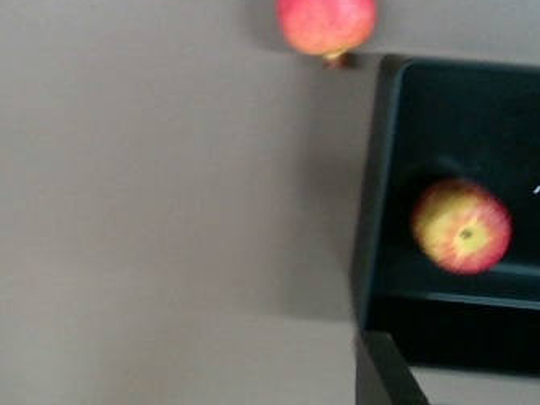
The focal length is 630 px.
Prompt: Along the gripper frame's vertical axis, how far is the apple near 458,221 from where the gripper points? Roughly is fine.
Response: Move 0.04 m down.

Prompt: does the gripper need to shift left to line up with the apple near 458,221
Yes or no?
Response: no

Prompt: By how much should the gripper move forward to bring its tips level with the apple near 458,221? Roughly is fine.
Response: Estimated 0.32 m.

